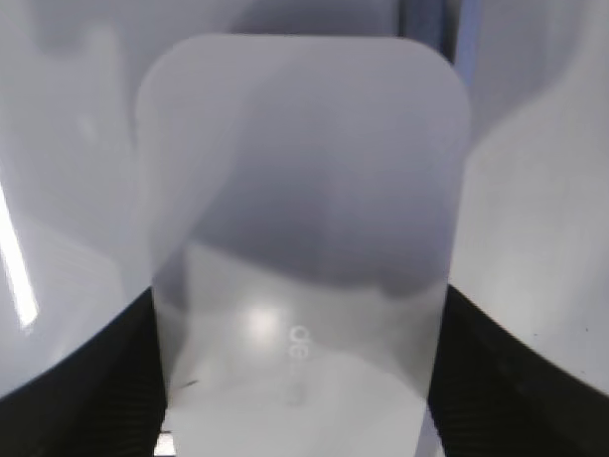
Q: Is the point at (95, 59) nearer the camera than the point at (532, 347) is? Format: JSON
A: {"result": true}
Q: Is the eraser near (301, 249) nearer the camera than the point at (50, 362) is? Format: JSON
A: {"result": true}
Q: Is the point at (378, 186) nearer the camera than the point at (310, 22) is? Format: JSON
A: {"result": true}
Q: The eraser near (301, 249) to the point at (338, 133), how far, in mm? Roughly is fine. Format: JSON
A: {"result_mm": 24}
